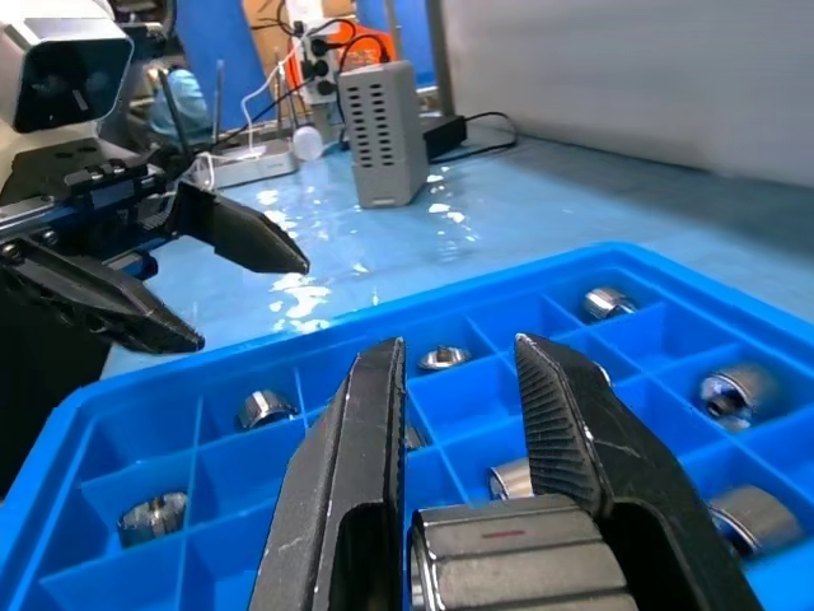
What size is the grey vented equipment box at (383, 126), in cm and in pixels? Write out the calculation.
True size ≈ 17.5 cm
Edge pixels: (374, 65), (396, 205)
Size in pixels = √((396 - 374)² + (205 - 65)²) = 142 px
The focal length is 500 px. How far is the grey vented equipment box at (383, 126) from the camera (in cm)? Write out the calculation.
Depth = focal length × true size / size in pixels = 500 × 17.5 / 142 = 61.6 cm
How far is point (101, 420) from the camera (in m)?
0.273
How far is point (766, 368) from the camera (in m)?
0.236
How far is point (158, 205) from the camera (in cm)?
22.1
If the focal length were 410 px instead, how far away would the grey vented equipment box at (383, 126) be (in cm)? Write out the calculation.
Depth = focal length × true size / size in pixels = 410 × 17.5 / 142 = 50.5 cm
